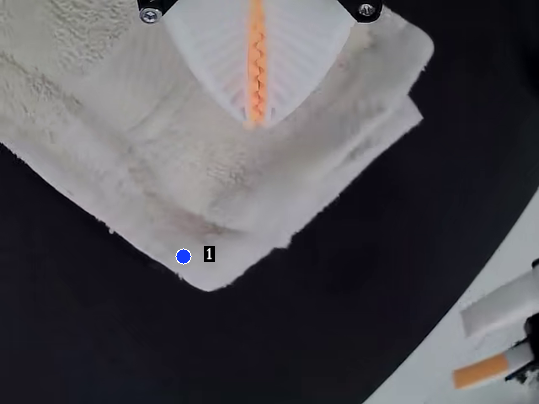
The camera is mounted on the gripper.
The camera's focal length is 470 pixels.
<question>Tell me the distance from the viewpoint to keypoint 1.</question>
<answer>0.276 meters</answer>
